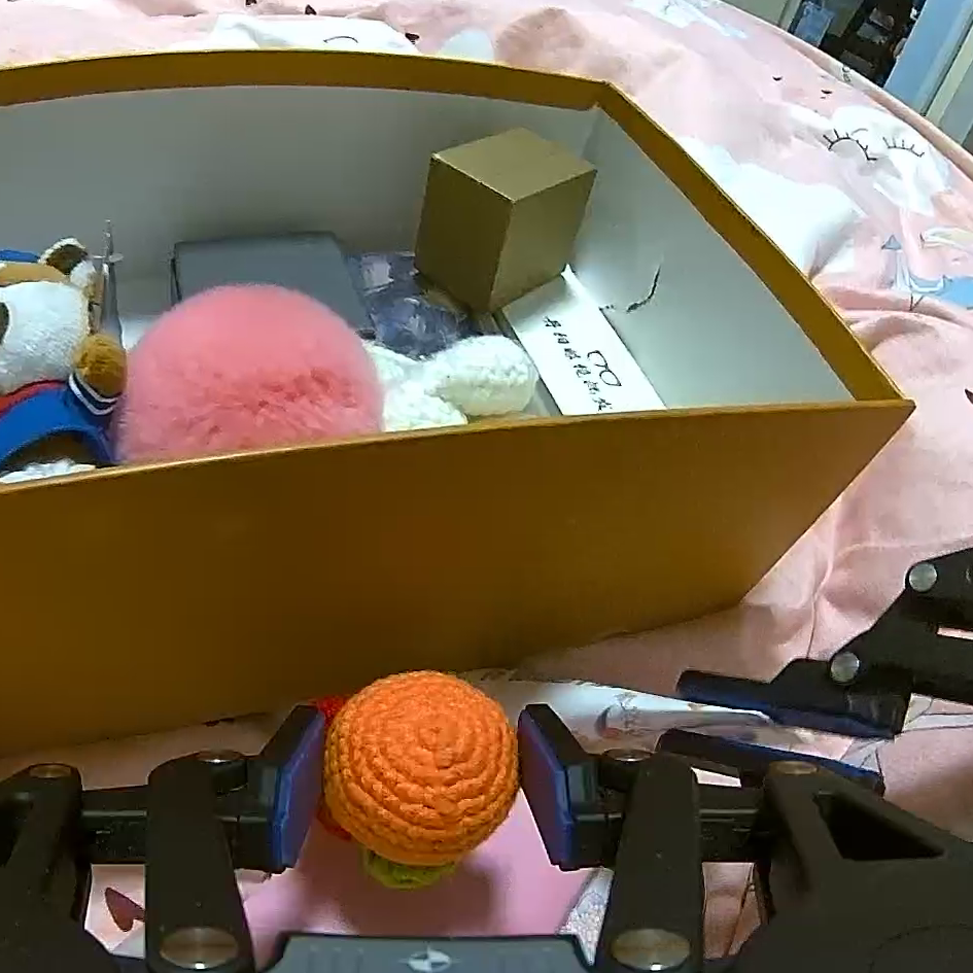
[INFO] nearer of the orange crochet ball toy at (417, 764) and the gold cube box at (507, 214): the orange crochet ball toy
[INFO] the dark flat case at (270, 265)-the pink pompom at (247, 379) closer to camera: the pink pompom
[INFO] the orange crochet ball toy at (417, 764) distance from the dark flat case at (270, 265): 9 inches
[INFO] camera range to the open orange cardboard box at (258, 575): 6 inches
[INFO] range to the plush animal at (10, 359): 7 inches
